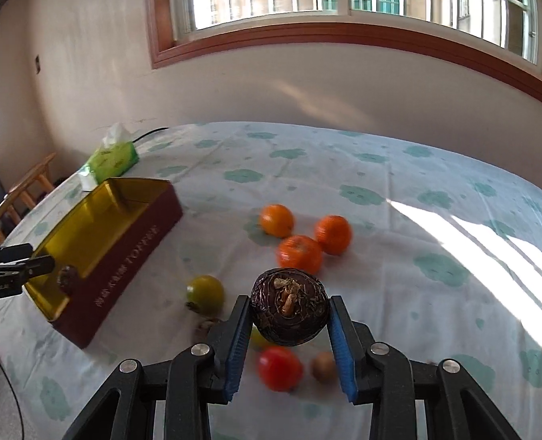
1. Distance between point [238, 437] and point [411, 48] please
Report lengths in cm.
82.1
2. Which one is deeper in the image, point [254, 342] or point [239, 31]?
point [239, 31]
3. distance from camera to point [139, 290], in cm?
23.6
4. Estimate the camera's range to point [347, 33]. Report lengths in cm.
52.1
